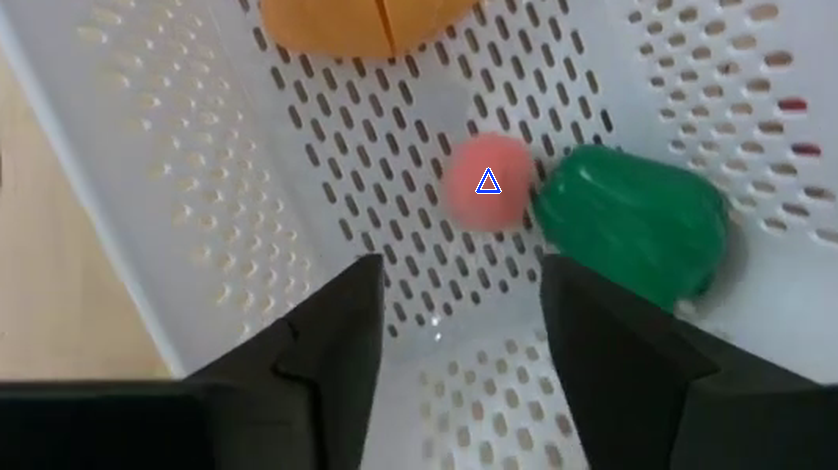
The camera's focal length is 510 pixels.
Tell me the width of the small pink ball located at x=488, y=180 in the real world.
2.7cm
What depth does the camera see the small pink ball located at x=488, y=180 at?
15.6cm
